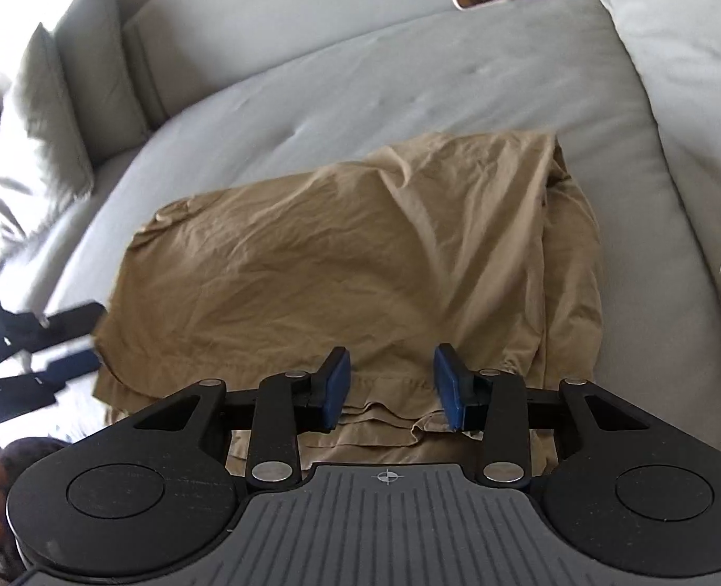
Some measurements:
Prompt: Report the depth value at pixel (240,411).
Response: 0.086 m

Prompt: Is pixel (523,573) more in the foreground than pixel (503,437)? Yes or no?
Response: Yes

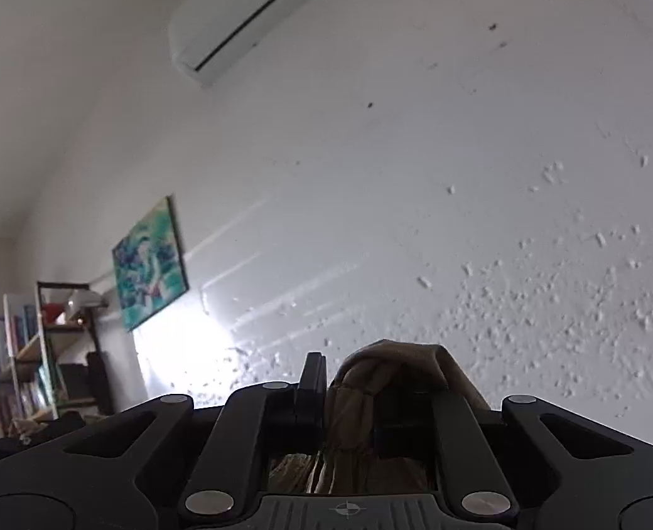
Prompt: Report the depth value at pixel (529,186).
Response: 0.980 m

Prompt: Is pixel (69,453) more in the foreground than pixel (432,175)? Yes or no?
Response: Yes

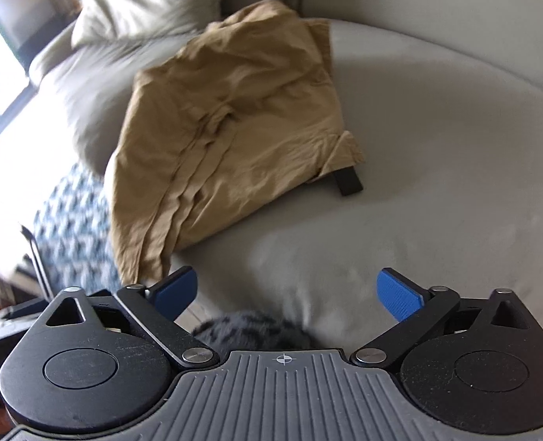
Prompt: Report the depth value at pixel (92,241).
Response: 1.044 m

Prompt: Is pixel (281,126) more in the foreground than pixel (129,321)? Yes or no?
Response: No

